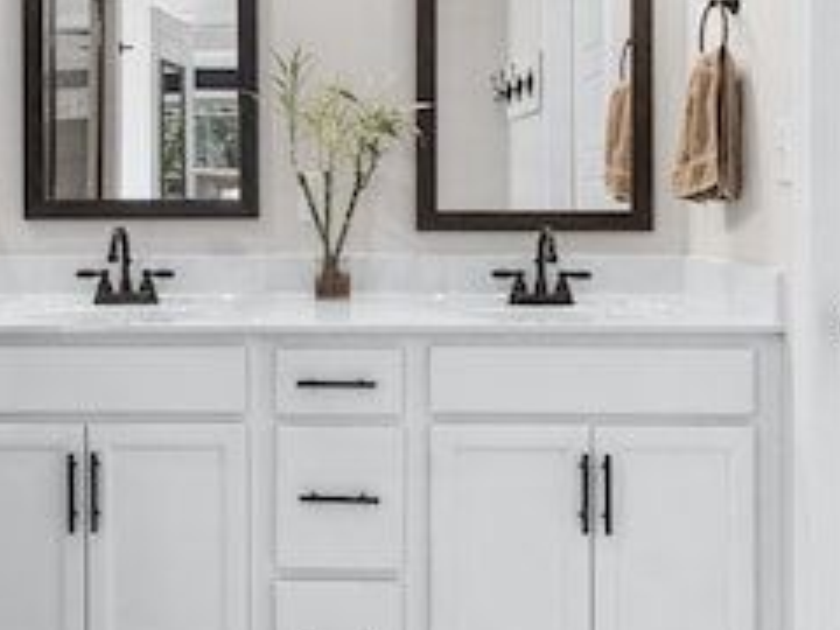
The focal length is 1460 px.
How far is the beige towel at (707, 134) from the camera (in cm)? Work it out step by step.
Edge pixels: (710, 49), (706, 201)
Actual size: about 31.3 cm
Apparent size = sqrt((710 - 706)^2 + (201 - 49)^2) = 152 px
Distance from the camera = focal length * actual size / apparent size = 1460 * 31.3 / 152 = 300.6 cm
